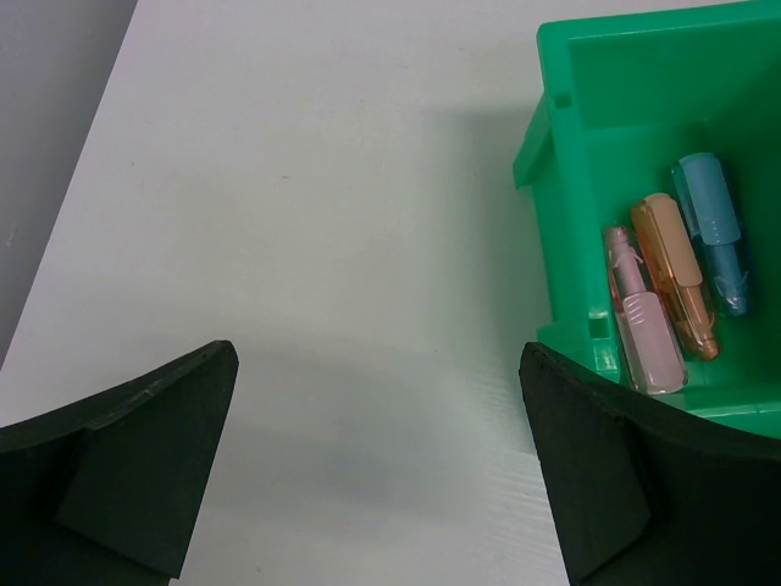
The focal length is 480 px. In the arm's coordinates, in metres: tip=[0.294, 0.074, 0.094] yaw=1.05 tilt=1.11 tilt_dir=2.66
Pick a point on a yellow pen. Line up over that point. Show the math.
Yellow pen: pixel (663, 238)
Spot straight below the gripper: (396, 373)
Gap right in the image ≈ 0.132 m
Gap up in the image ≈ 0.063 m
Image right, in the arm's axes = (cos(yaw), sin(yaw)) = (cos(1.05), sin(1.05)) = (0.498, 0.867)
Image up, in the arm's axes = (-sin(yaw), cos(yaw)) = (-0.867, 0.498)
Move = gap right * image right + gap up * image up = 0.132 * (0.498, 0.867) + 0.063 * (-0.867, 0.498) = (0.011, 0.146) m
New position = tip + move = (0.294, 0.074) + (0.011, 0.146) = (0.305, 0.220) m
Length of the move = sqrt(0.011^2 + 0.146^2) = 0.146 m
Already lined up (within 0.02 m)? 0.146 >= 0.02, so no
